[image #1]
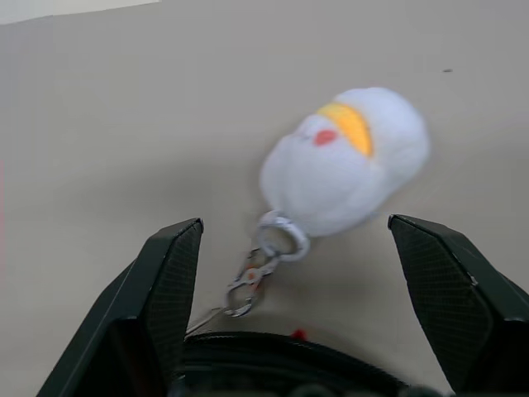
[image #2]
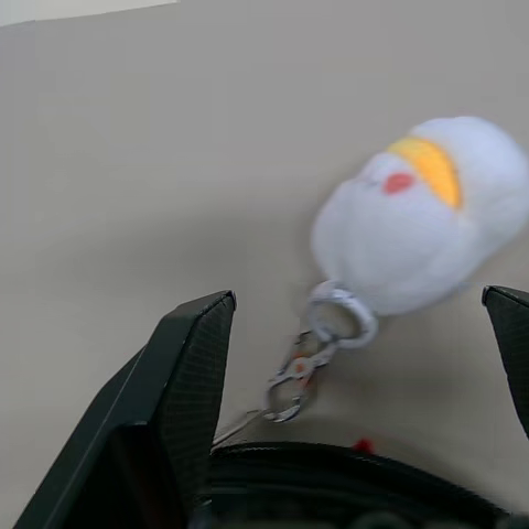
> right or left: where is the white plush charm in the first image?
right
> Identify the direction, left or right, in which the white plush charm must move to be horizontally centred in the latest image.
left
